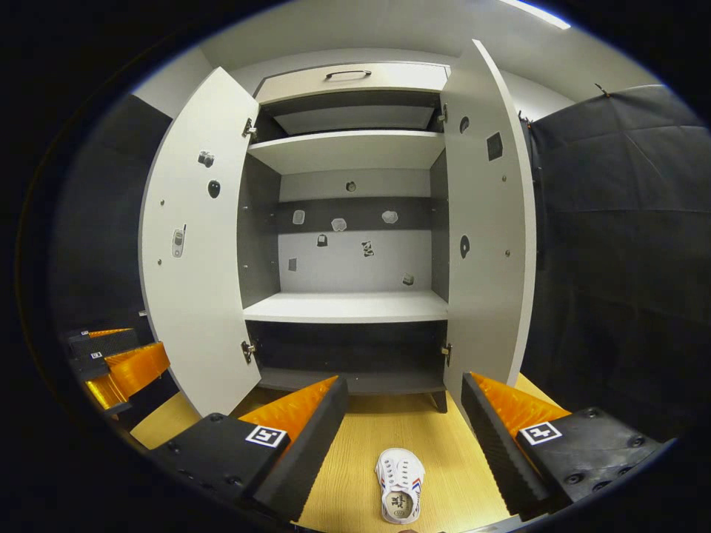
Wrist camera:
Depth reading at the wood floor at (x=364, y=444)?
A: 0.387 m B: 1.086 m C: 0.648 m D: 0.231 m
A
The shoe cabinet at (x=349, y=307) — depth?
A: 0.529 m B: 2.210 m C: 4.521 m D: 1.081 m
A
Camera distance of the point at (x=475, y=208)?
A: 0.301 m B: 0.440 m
A
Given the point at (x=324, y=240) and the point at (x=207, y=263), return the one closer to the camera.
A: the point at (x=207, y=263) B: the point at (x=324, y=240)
A
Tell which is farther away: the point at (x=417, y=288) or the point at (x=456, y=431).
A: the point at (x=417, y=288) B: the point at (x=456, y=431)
A
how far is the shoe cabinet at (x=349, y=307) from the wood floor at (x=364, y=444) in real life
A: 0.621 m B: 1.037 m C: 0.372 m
C
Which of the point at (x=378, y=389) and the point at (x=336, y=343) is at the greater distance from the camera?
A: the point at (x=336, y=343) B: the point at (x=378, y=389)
A
